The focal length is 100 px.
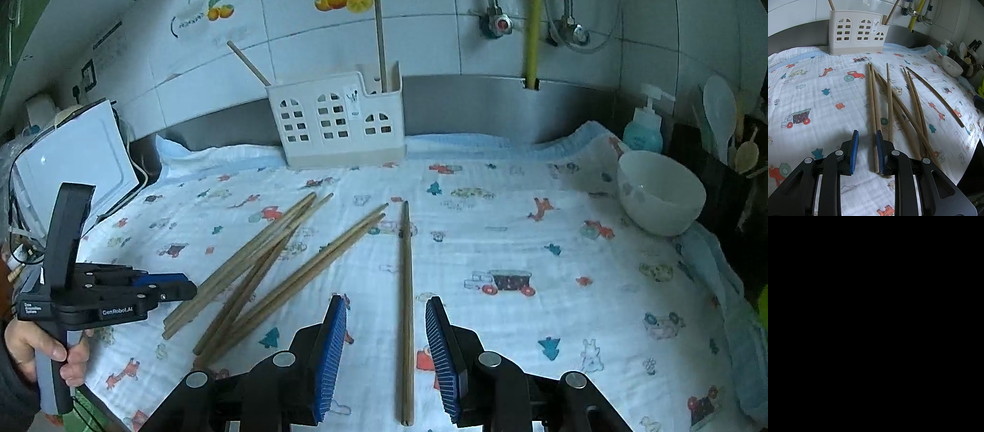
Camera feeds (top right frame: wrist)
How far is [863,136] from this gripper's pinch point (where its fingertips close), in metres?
0.007

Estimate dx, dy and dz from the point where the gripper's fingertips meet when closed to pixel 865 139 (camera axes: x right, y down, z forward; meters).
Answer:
(-0.002, 0.007, 0.000)

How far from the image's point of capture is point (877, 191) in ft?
0.29

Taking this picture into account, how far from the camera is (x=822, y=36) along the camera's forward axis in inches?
10.12

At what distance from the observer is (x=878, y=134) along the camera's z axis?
109 millimetres

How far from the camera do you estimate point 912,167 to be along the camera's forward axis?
6.6cm

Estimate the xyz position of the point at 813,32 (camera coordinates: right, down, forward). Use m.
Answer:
(-0.204, -0.259, 0.226)

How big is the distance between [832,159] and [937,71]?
442 millimetres

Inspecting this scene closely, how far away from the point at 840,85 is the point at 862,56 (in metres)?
0.15

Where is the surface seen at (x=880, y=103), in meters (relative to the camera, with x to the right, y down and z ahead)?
(0.008, -0.009, 0.175)

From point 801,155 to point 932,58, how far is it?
2.028 feet

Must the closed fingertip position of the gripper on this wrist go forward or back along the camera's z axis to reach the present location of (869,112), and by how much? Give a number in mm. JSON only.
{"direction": "forward", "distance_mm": 28}

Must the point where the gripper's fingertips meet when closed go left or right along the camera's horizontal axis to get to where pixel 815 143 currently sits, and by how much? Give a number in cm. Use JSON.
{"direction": "left", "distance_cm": 6.5}

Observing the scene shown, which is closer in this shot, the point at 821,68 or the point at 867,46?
the point at 821,68

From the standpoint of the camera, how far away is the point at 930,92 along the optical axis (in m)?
0.23

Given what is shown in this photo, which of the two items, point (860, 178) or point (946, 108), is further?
point (946, 108)

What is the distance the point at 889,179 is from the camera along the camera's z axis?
103 millimetres

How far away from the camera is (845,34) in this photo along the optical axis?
0.23m

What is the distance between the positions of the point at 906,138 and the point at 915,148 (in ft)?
0.07

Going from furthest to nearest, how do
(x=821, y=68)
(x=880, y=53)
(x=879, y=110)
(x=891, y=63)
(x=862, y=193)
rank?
(x=880, y=53), (x=891, y=63), (x=821, y=68), (x=879, y=110), (x=862, y=193)

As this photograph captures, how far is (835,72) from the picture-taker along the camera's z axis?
204mm

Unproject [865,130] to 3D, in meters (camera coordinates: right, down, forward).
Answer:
(-0.014, 0.030, 0.138)

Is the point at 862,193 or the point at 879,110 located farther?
the point at 879,110

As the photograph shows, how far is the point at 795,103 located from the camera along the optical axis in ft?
0.44

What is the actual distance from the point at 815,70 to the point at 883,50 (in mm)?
265

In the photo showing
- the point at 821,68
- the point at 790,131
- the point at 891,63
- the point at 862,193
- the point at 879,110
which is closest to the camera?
the point at 862,193

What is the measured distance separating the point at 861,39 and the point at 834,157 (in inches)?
12.26
